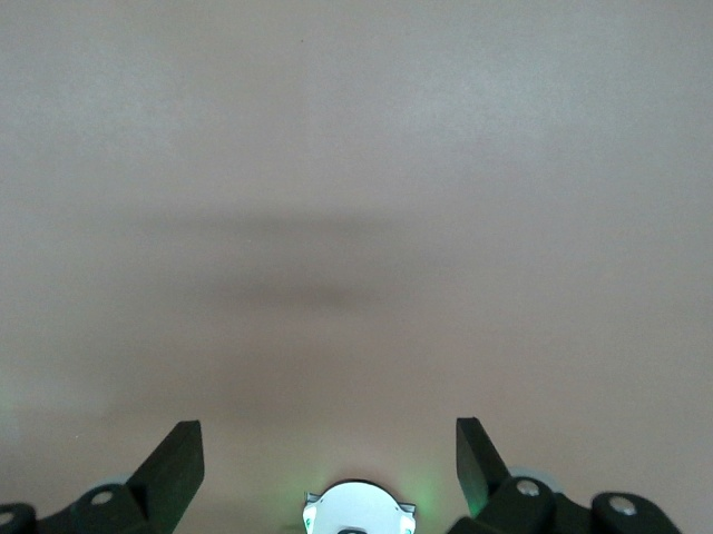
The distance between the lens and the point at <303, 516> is 723 millimetres.
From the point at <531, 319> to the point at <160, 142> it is 576 millimetres.
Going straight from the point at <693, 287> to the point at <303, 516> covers 686 millimetres.
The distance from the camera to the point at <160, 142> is 599 millimetres.
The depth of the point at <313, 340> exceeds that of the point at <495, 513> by 551 millimetres.
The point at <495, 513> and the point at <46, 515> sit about 1016 millimetres from each other.
